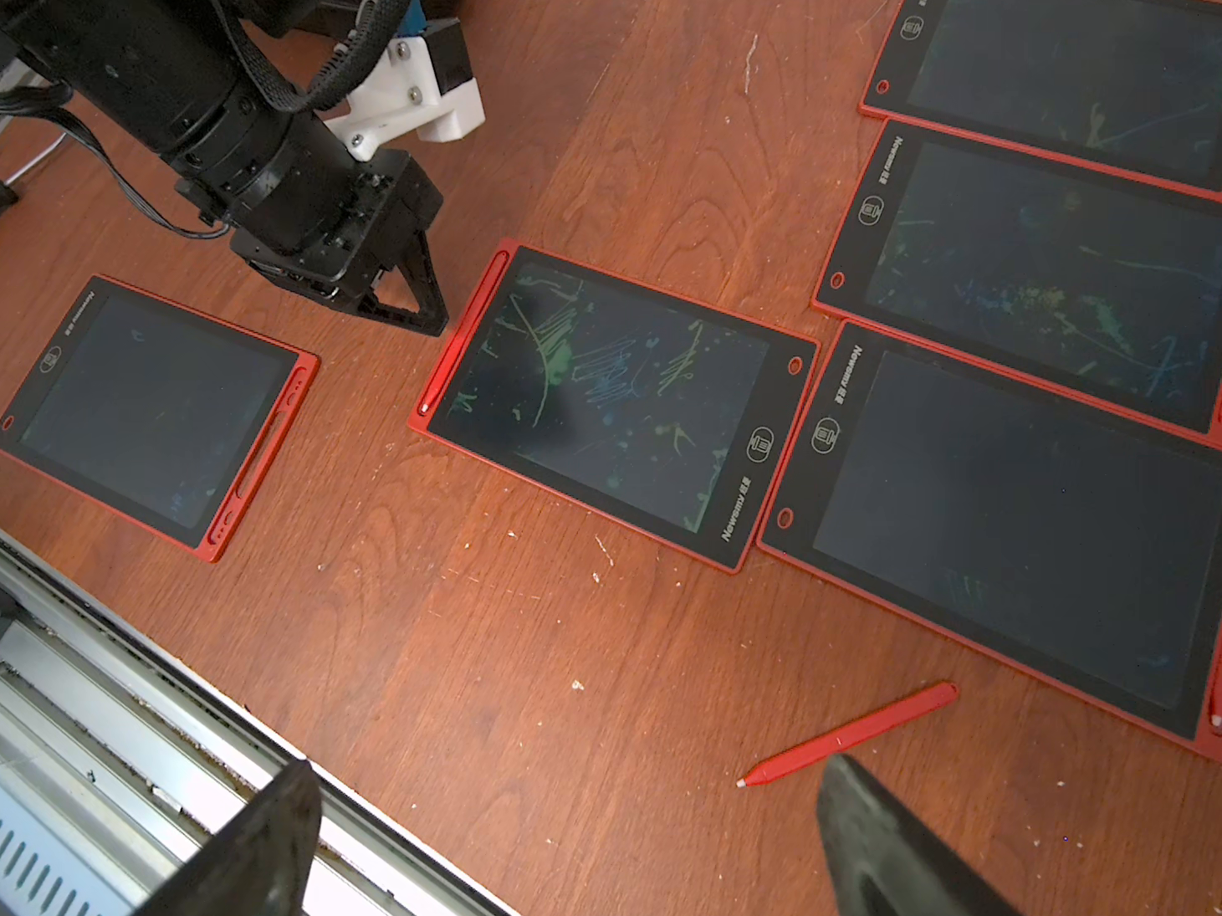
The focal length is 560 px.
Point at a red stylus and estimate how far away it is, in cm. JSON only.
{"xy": [847, 736], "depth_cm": 27.9}
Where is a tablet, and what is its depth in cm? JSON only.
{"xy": [608, 387], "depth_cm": 34.5}
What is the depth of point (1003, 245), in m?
0.339
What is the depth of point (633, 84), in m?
0.405
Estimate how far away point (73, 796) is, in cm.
32.4
